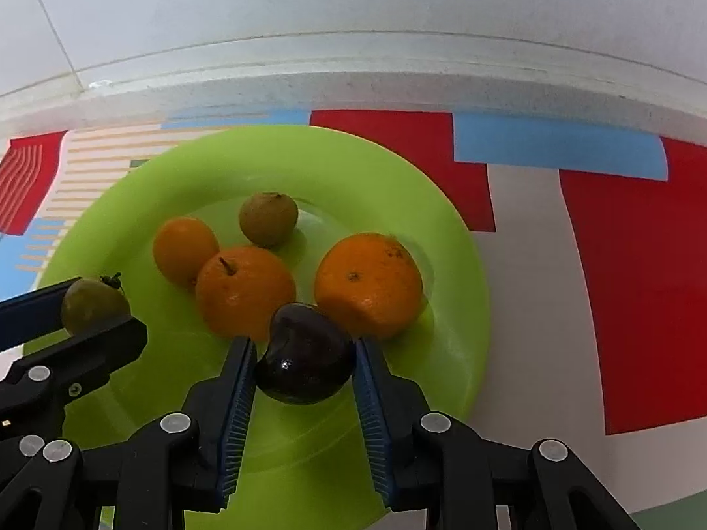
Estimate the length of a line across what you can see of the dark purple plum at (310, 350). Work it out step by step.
Physical size ≈ 2.7 cm
Opposite edges: (293, 404), (322, 313)
Apparent size = √((322 - 293)² + (404 - 313)²) = 96 px
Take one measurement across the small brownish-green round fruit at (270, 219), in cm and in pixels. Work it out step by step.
Physical size ≈ 2.7 cm
Opposite edges: (239, 211), (295, 227)
Apparent size = √((295 - 239)² + (227 - 211)²) = 58 px
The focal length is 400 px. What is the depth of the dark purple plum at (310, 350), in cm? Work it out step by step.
Distance = focal length × physical size / apparent size = 400 × 2.7 / 96 = 11.2 cm
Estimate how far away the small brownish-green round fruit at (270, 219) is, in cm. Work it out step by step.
Distance = focal length × physical size / apparent size = 400 × 2.7 / 58 = 18.6 cm
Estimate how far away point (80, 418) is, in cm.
14.4
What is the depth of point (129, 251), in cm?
20.5
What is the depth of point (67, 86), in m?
0.27
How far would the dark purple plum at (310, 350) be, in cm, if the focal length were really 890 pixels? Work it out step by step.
Distance = focal length × physical size / apparent size = 890 × 2.7 / 96 = 25.0 cm
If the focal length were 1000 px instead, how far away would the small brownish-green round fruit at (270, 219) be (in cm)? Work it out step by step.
Distance = focal length × physical size / apparent size = 1000 × 2.7 / 58 = 46.6 cm
